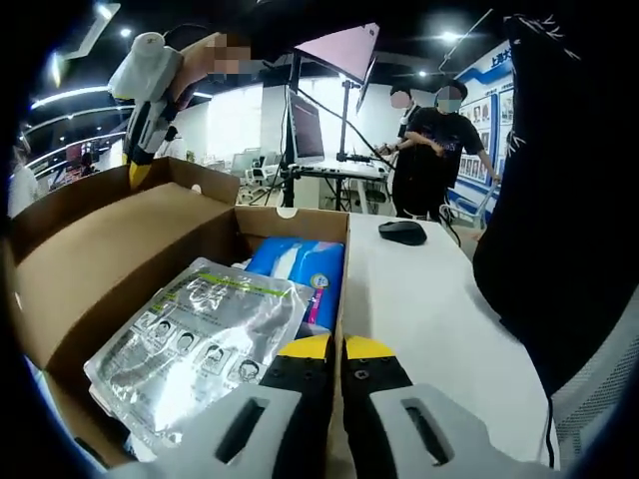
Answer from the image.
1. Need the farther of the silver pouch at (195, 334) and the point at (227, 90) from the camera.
The point at (227, 90)
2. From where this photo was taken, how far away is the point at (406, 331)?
19.2 cm
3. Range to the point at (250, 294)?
14.0 cm
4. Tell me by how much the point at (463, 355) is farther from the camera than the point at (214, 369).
7.3 cm
